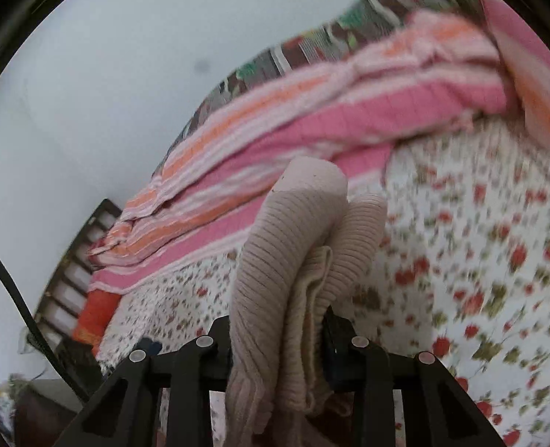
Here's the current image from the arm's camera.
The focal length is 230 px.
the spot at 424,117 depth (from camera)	27 centimeters
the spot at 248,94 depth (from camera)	42 centimeters
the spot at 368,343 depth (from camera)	7 centimeters
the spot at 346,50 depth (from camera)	35 centimeters
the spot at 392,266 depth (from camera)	22 centimeters
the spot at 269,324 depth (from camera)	7 centimeters
